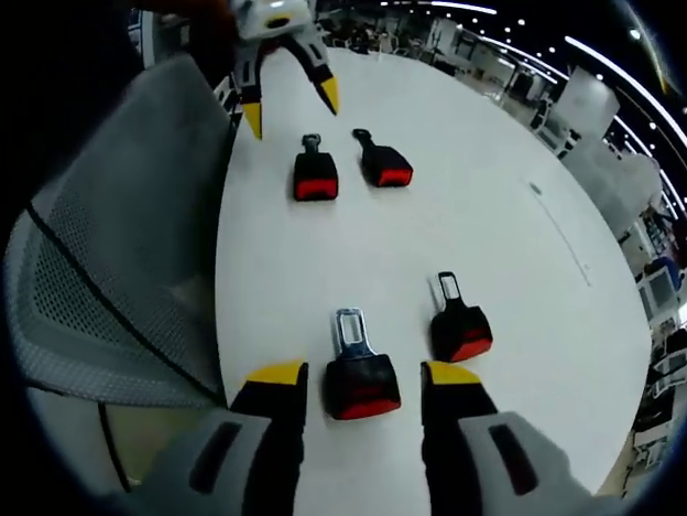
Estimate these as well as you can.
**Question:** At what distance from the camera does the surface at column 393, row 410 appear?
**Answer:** about 6 inches

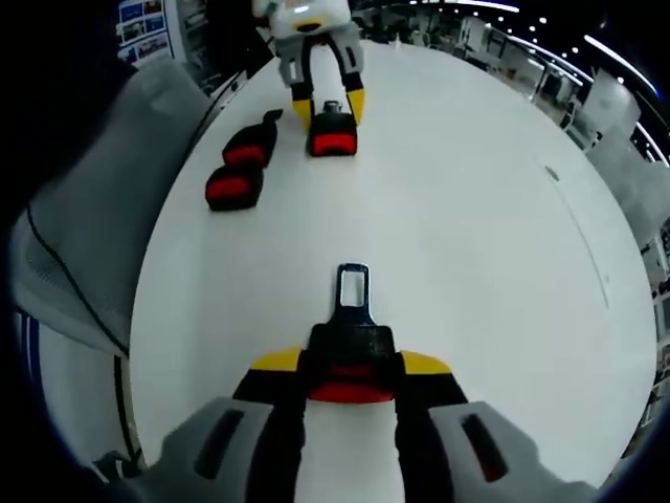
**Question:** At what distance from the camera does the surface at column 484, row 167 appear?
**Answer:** about 9 inches

